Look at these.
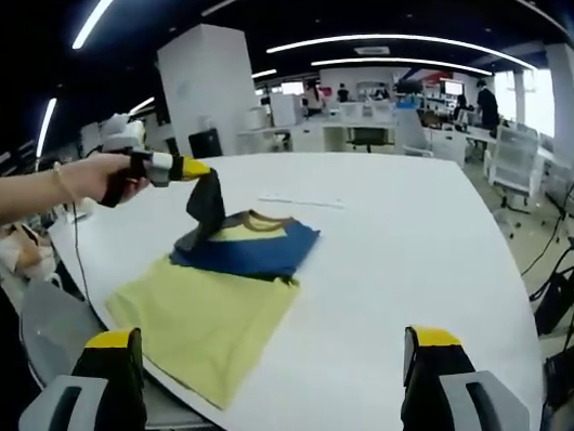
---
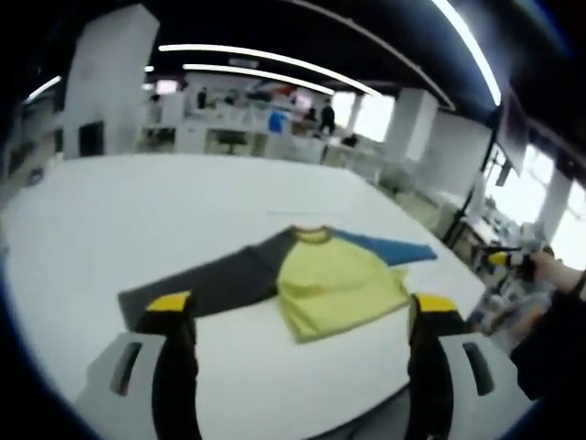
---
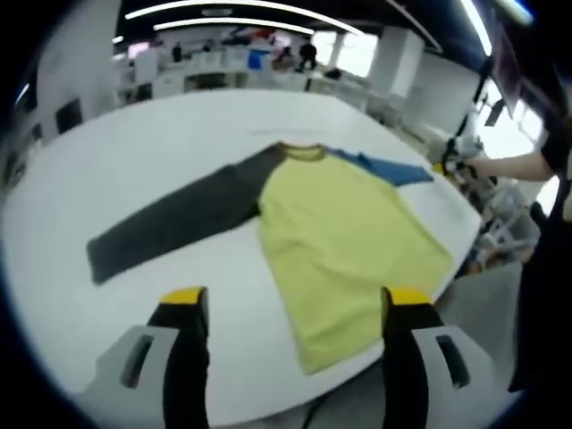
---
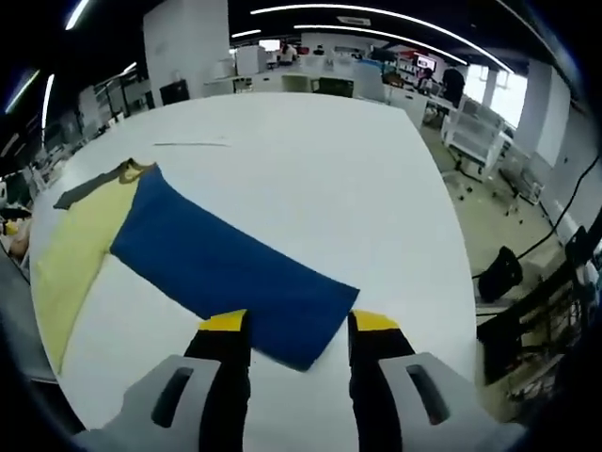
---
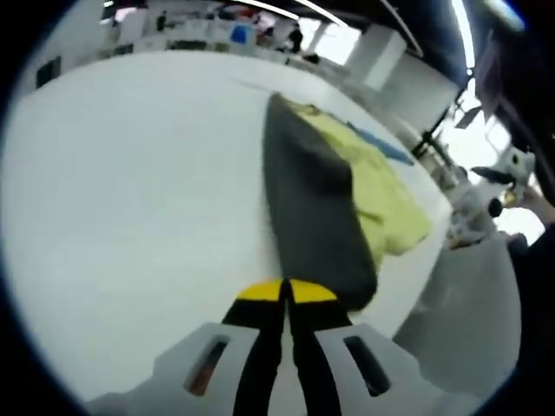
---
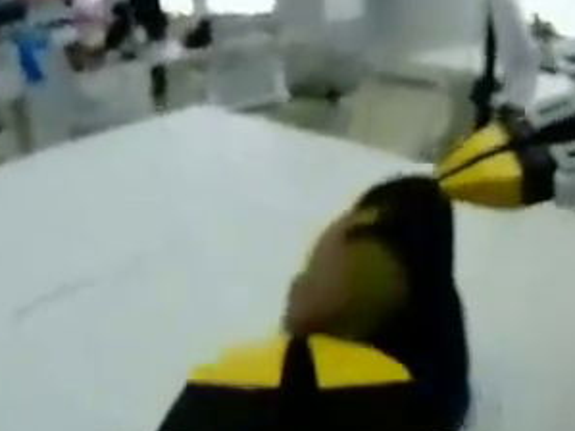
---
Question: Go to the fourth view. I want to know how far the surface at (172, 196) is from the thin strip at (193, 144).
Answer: About 21.6 centimeters.

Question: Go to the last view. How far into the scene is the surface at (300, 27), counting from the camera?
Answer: The surface at (300, 27) sits about 418.1 centimeters away.

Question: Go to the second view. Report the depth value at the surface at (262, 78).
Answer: 510.5 centimeters or so.

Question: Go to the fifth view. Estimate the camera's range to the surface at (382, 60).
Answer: Looks like 280.7 centimeters.

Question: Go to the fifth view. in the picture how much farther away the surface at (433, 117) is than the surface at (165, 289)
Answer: Looks like 293.2 centimeters.

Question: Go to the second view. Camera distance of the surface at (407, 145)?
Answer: Roughly 356.2 centimeters from the viewpoint.

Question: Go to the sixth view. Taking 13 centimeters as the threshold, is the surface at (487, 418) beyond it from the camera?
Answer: yes

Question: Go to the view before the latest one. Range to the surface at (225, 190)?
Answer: Depth: 18.1 centimeters.

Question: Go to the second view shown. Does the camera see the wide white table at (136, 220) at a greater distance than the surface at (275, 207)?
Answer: no

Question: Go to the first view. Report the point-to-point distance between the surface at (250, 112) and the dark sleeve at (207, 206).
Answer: My estimate is 268.3 centimeters.

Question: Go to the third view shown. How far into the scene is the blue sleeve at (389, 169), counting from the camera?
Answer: Maybe 50.3 centimeters.

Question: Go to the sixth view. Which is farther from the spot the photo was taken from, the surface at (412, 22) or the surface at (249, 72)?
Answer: That's the surface at (412, 22).

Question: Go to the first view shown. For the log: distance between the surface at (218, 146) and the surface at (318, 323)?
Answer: Around 308.7 centimeters, point to point.

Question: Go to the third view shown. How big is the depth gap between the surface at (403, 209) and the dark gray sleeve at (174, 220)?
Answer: Looks like 13.1 centimeters.

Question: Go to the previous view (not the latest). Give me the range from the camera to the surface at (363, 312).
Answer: Depth: 14.9 centimeters.

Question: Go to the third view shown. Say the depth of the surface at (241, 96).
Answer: Somewhere near 77.8 centimeters.

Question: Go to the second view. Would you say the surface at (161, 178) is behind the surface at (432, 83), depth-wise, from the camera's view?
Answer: no

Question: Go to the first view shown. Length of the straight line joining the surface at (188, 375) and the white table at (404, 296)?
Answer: The distance is about 34.7 centimeters.

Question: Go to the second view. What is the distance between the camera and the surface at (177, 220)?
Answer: Approximately 45.1 centimeters.

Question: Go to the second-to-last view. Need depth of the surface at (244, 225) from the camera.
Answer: I'd say 16.5 centimeters.

